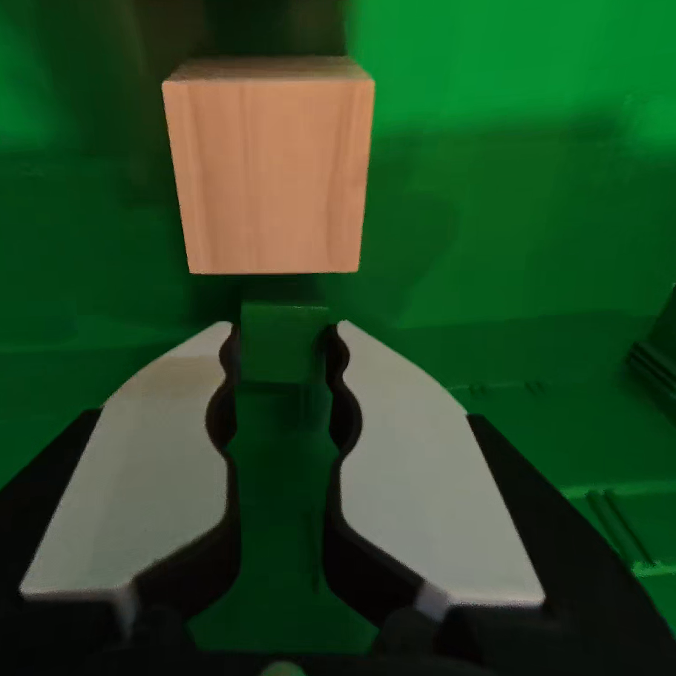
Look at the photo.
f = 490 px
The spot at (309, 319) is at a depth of 13.8 cm.
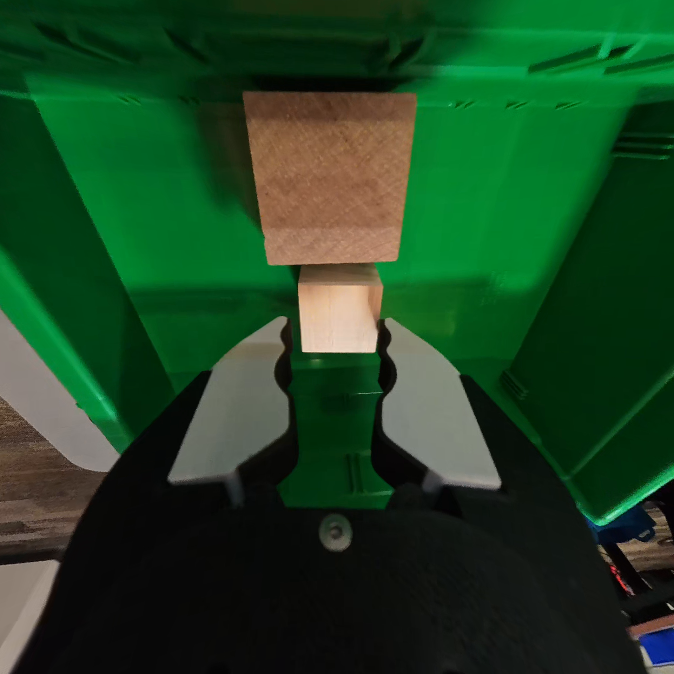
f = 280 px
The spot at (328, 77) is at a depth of 8.1 cm.
